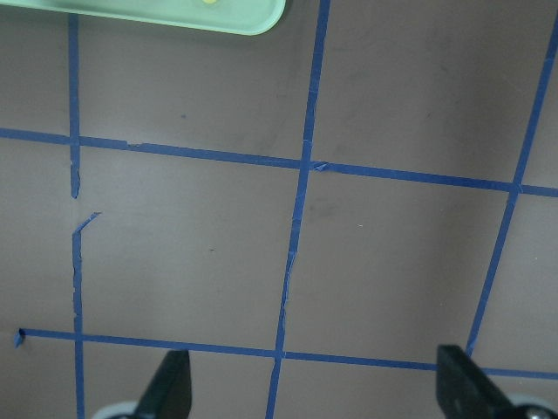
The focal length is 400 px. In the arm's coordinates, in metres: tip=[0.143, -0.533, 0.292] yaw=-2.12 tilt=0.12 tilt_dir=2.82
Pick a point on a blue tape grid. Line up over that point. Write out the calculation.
Blue tape grid: at (74, 140)
Where the gripper would land: (286, 205)
Gap right in the image: about -0.220 m
Gap up in the image: about 0.076 m
Image right, in the arm's axes = (cos(yaw), sin(yaw)) = (cos(-2.12), sin(-2.12)) = (-0.522, -0.853)
Image up, in the arm's axes = (-sin(yaw), cos(yaw)) = (0.853, -0.522)
Move = gap right * image right + gap up * image up = -0.220 * (-0.522, -0.853) + 0.076 * (0.853, -0.522) = (0.180, 0.148) m
New position = tip + move = (0.143, -0.533) + (0.180, 0.148) = (0.323, -0.385) m
Length of the move = sqrt(0.180^2 + 0.148^2) = 0.233 m
Lined up to begin with (within 0.02 m)? 0.233 >= 0.02, so no
